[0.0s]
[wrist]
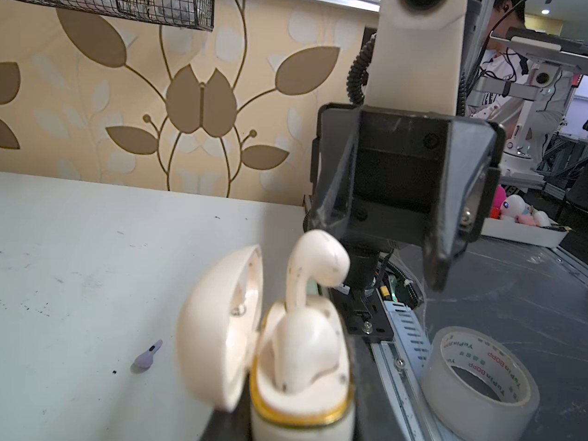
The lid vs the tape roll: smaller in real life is the lid.
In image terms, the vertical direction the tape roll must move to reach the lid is up.
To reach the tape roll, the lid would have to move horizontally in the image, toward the right.
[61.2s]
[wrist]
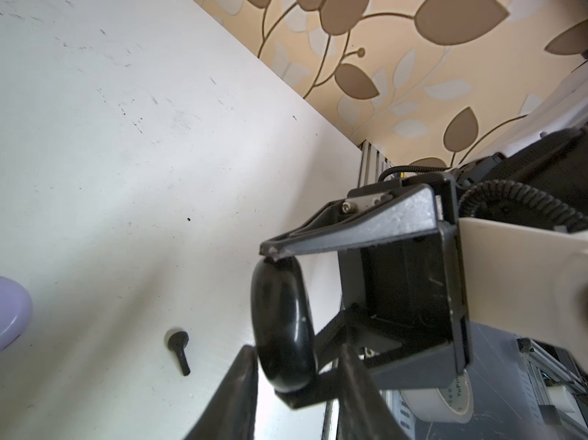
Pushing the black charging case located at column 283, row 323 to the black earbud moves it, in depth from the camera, farther
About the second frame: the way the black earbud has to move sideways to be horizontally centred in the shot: right.
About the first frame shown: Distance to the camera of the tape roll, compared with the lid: farther.
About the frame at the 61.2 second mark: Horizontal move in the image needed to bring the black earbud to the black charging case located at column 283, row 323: right.
